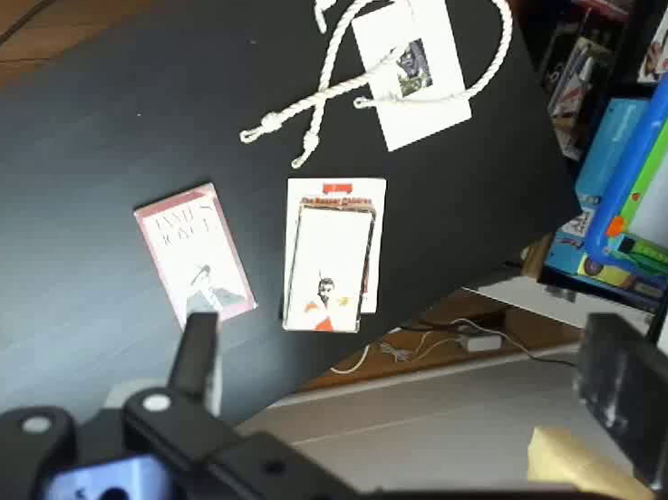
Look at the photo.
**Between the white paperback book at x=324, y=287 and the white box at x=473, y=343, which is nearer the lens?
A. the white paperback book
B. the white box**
A. the white paperback book

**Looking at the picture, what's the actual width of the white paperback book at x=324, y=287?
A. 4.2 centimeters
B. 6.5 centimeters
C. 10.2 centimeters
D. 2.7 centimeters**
C. 10.2 centimeters

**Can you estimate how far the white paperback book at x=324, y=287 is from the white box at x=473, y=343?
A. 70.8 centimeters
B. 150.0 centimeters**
A. 70.8 centimeters

